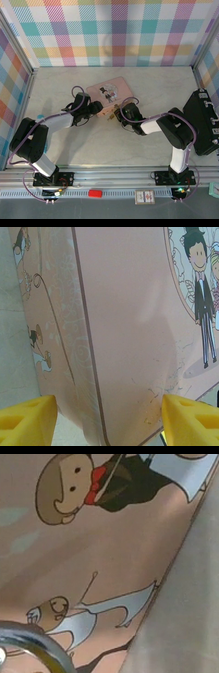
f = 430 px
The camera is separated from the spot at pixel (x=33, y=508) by 7.2cm.
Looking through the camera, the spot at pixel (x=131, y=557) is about 9.7cm away.
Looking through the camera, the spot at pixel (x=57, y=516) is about 7.6cm away.
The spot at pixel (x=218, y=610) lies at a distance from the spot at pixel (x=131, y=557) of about 2.3cm.
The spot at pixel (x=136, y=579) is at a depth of 10.4cm.
